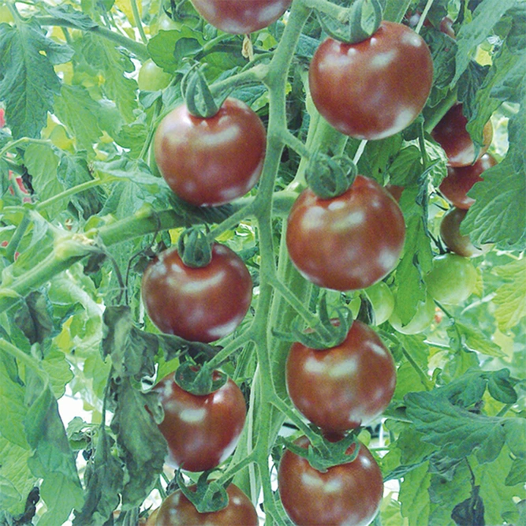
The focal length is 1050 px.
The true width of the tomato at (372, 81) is 3.3 cm.
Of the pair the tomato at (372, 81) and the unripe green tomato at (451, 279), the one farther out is the unripe green tomato.
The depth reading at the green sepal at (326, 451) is 38.1 cm.
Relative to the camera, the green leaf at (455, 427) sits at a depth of 43.5 cm.
